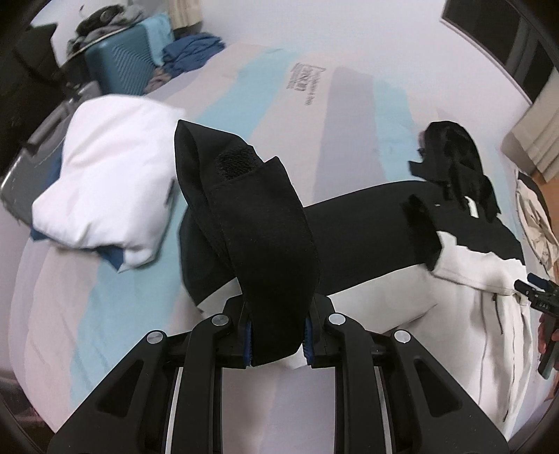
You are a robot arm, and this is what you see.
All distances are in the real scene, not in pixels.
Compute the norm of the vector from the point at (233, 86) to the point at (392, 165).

0.479 metres.

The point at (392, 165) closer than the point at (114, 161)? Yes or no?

No.

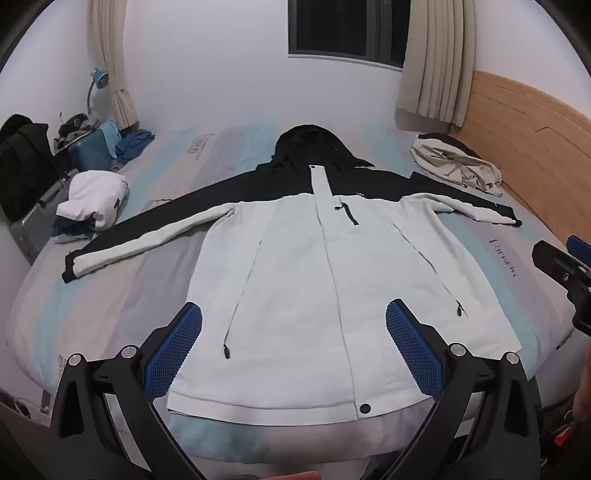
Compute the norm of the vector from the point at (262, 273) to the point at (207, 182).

0.477 metres.

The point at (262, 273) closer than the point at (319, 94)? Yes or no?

Yes.

